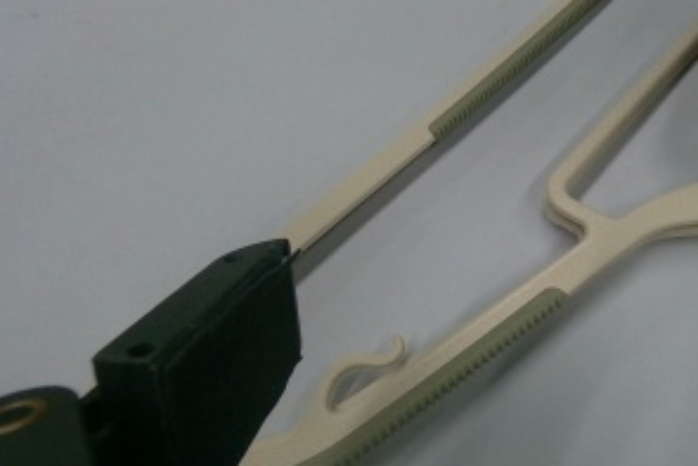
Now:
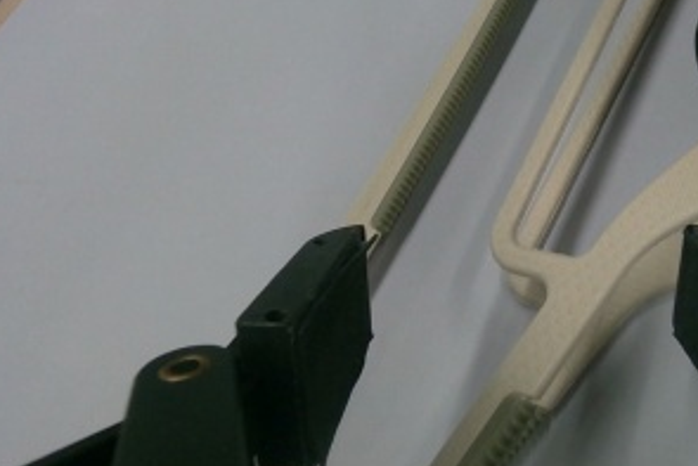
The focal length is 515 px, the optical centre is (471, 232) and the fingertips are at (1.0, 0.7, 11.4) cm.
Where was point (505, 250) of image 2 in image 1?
[558, 197]
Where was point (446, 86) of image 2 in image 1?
[522, 42]
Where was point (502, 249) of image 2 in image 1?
[556, 197]
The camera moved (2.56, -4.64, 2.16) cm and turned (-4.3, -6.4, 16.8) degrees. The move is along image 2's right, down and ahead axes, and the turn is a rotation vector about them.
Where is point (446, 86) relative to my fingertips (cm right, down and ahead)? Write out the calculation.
In image 1: (522, 42)
Lens distortion: small
Corrected for the turn = (522, 42) rotated by (4.3, 6.4, -16.8) degrees = (517, -21)
Shift in y = -21 - 86 = -107 px
Pixels from centre = -21 - 232 = -253 px
Depth = (focal length × move down - pixels from centre × move ahead) / shift = (515 × (-4.64) - (-253) × 2.16) / (-107) = (-2389.6 - (-546.48)) / (-107) = -1843.12 / (-107) = 17.2 cm
Right of the camera = (x - centre x) × depth / focal length = (446 - 471) × 17.2 / 515 = -0.8 cm
Down from the camera = (y - centre y) × depth / focal length = (86 - 232) × 17.2 / 515 = -4.9 cm
Offset = (right, down, depth) - fingertips = (-0.8, -4.9, 17.2) - (1.0, 0.7, 11.4) = (-1.8, -5.6, 5.8) cm
Between the fingers? no
